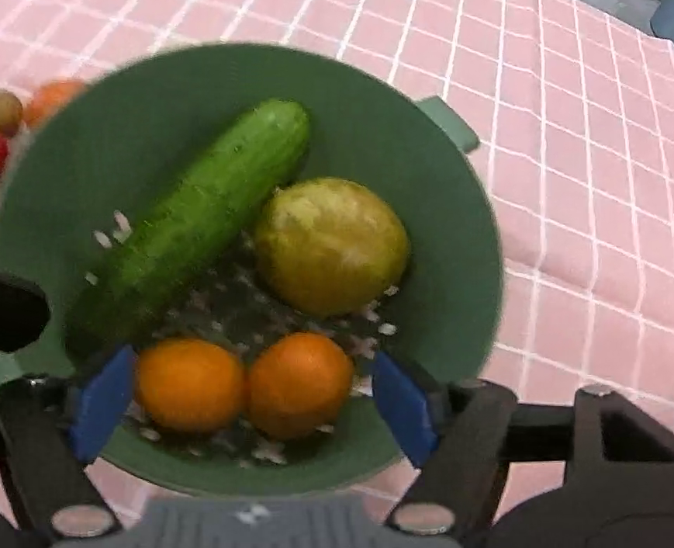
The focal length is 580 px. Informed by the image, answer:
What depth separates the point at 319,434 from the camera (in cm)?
23.5

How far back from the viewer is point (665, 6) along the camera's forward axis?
1268 millimetres

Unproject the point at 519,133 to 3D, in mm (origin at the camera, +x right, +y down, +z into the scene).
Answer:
(128, -93, 381)

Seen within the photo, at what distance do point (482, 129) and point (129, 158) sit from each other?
0.765ft

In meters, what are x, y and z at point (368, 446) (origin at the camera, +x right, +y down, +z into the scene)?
(0.012, 0.062, 0.204)

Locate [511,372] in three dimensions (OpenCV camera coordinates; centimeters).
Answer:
(9.2, 5.2, 29.3)

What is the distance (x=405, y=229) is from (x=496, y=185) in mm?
113

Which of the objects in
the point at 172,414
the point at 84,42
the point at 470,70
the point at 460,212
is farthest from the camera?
the point at 470,70

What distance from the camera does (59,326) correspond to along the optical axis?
0.703ft

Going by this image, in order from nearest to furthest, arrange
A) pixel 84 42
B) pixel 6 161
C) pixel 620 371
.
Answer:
pixel 6 161, pixel 620 371, pixel 84 42

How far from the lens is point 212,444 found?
23.2cm

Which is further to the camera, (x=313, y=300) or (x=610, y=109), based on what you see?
(x=610, y=109)

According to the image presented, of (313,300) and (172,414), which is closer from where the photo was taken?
(172,414)

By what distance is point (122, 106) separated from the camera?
0.239 meters

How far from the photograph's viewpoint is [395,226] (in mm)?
251

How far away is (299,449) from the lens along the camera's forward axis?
233 millimetres

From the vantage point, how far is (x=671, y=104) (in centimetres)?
45.1

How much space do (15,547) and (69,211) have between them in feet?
0.700

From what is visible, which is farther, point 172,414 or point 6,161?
point 6,161

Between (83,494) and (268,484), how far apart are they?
0.432 feet

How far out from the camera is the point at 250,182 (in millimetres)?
243

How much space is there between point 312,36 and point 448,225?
0.685 feet

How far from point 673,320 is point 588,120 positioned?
16.6cm
